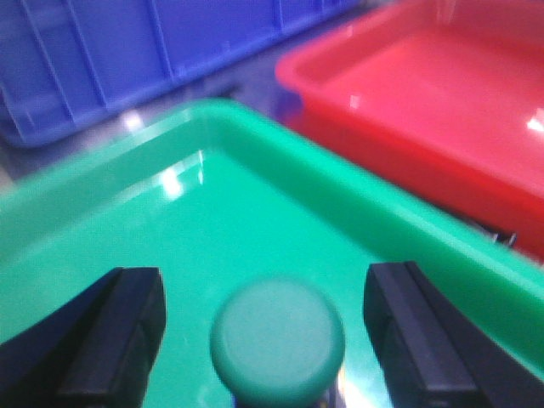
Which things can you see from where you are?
I can see a green tray, a red tray, a blue container, a rounded green object and my two dark gripper fingers.
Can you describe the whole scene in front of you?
I'm looking down into a shiny green tray, with a rounded green object between my two dark gripper fingers. A red tray sits behind it at the upper right, and a blue container with ridged sides is at the upper left.
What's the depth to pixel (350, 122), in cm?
27.5
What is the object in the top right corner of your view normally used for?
It looks like a tray, which is normally used for holding, sorting or carrying things.
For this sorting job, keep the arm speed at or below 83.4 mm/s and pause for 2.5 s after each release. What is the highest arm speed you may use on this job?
The highest arm speed I may use is 83.4 mm/s.
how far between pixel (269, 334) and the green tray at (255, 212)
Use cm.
14.6
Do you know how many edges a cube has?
A cube has 12 edges.
